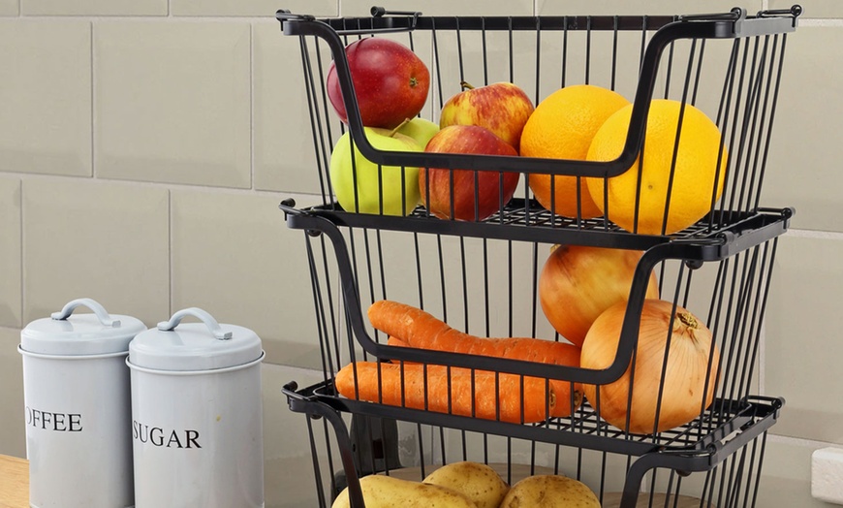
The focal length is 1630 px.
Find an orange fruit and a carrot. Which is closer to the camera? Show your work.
Orange fruit: at (659, 169), depth ≈ 84.2 cm
Carrot: at (439, 395), depth ≈ 92.6 cm
Comparison: 84.2 < 92.6
Closer to the camera: orange fruit
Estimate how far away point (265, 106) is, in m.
1.295
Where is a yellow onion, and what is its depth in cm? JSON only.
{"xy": [649, 365], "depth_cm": 86.9}
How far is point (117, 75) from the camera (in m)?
1.381
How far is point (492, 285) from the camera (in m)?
1.202
